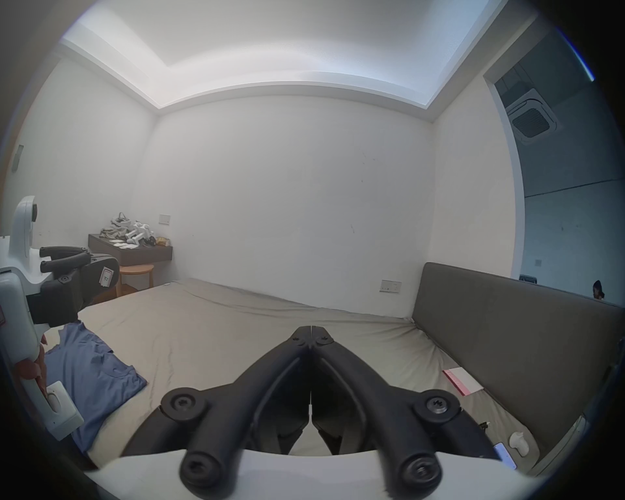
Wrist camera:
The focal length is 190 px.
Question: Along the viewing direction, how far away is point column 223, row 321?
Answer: 0.90 meters or so.

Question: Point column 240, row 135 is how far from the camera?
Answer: Close to 1.40 meters.

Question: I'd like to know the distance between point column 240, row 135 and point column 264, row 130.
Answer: Roughly 0.23 meters.

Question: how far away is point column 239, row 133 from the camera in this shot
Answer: That's 1.40 meters.

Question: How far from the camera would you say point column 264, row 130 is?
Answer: The camera is 1.39 meters from point column 264, row 130.

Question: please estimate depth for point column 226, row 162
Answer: The depth is 1.42 meters.

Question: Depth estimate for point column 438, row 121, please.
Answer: The camera is 1.18 meters from point column 438, row 121.

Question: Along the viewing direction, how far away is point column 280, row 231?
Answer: The camera is 1.42 meters from point column 280, row 231.

